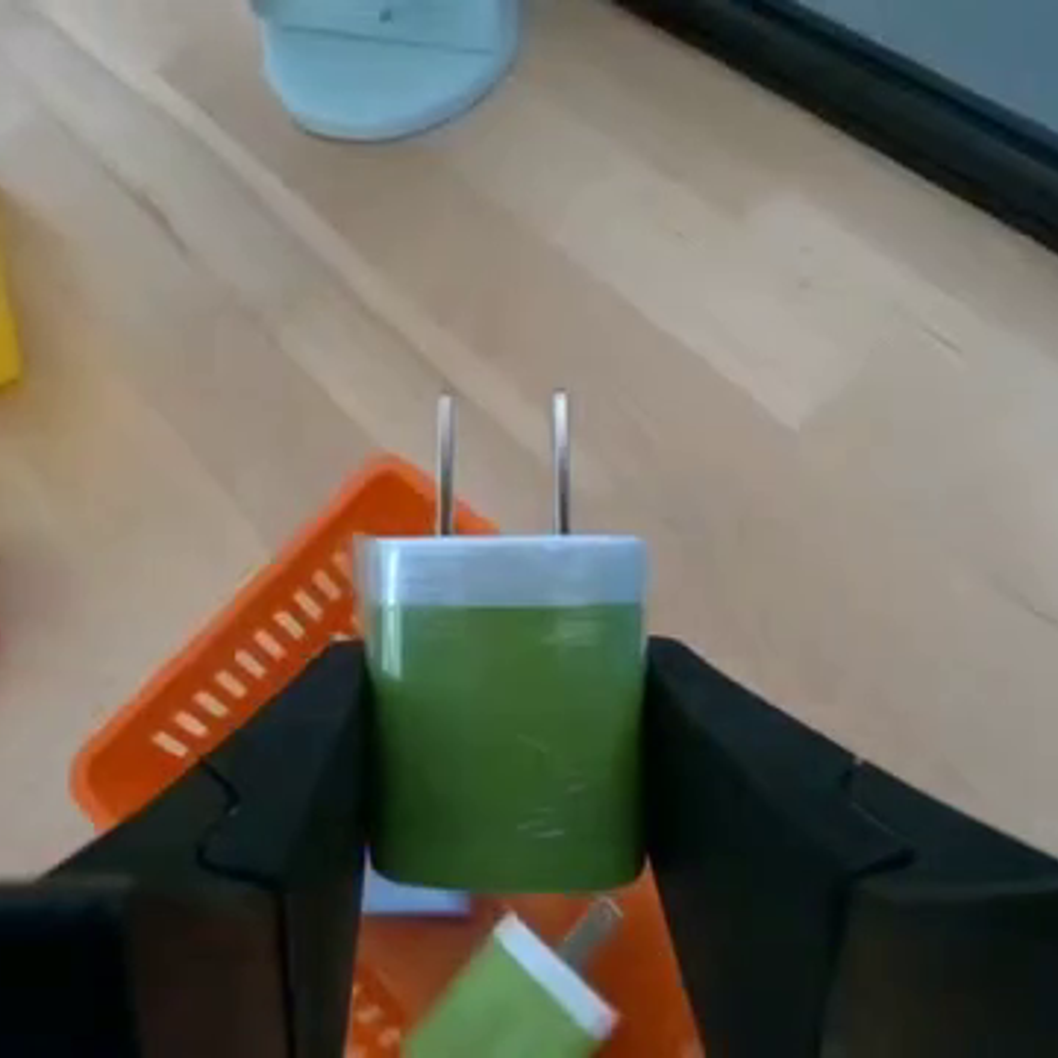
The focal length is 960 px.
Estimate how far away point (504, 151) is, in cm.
35.2
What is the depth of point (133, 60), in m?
0.420
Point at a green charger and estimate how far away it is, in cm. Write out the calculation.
Position in the image: (504, 692)
Edges: (368, 643), (642, 643)
Apparent span = 642 - 368 = 274 px
True span: about 2.6 cm
Depth = focal length * true span / apparent span = 960 * 2.6 / 274 = 9.1 cm
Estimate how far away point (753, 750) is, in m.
0.076
